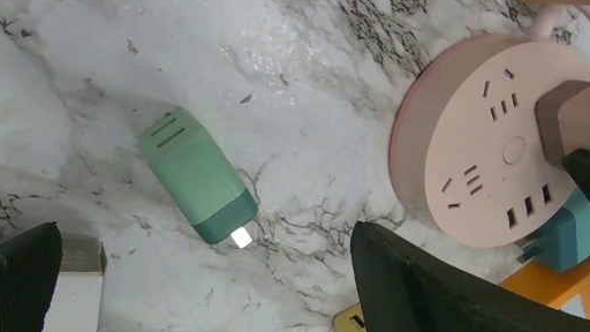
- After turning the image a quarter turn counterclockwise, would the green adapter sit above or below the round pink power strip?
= below
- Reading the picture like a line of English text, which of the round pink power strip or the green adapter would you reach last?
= the round pink power strip
